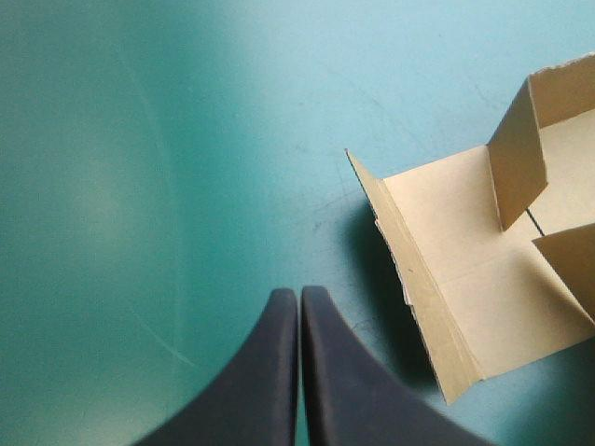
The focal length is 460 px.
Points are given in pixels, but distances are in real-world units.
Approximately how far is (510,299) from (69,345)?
353 mm

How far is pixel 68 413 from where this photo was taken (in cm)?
35.8

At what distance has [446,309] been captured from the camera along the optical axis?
36.5 cm

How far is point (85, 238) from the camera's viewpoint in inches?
16.01

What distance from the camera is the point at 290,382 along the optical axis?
81mm

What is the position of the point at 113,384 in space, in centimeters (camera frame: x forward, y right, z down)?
(36.4, -14.2, 12.4)

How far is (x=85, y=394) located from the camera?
0.362m

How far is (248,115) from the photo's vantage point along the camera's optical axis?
44.6 centimetres

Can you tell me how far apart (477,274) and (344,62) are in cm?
24.3

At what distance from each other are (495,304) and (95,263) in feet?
1.089

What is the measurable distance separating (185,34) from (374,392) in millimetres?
489

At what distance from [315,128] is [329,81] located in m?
0.056

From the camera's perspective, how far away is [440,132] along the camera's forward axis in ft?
1.419

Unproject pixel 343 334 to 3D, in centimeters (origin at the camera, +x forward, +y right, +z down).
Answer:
(9.2, 0.9, 2.2)

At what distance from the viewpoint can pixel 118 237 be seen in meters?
0.406

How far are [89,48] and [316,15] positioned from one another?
9.56 inches

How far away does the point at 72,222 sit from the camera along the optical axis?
16.23 inches

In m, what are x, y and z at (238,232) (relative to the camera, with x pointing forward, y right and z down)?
(0.404, -0.052, 0.009)
